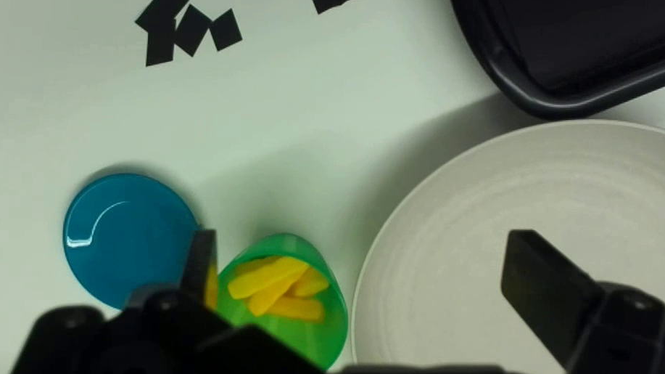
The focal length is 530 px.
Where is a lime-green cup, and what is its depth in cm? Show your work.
Location: (315, 338)
Endpoints: (230, 263), (347, 321)
Span in the image = sqrt((347 - 230)**2 + (321 - 263)**2) = 131 px
True span ~ 7.0 cm
Distance from the camera = focal length * true span / span in the image = 530 * 7.0 / 131 = 28.3 cm
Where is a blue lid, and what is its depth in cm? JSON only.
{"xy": [131, 226], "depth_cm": 36.1}
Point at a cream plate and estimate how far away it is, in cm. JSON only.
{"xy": [598, 182], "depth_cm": 31.2}
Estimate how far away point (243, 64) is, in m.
0.337
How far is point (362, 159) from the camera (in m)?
0.337
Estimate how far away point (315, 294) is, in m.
0.296
